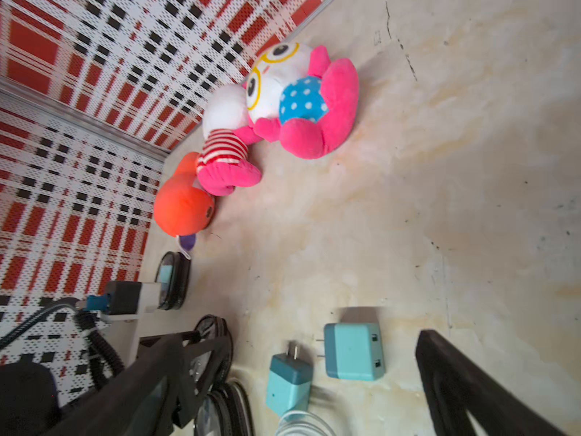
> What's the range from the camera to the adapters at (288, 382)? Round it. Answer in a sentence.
Relative to the camera, the adapters at (288, 382) sits at a depth of 0.24 m.
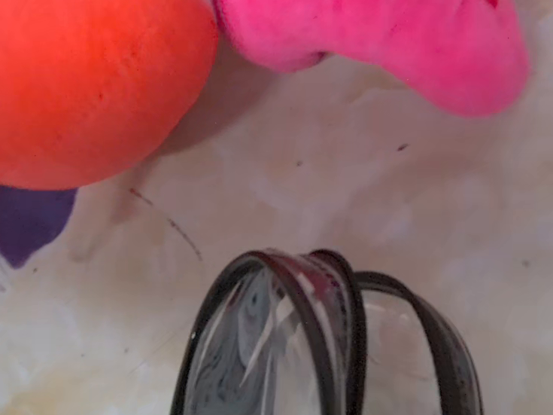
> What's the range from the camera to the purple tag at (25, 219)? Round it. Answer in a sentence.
Relative to the camera, the purple tag at (25, 219) sits at a depth of 0.19 m.
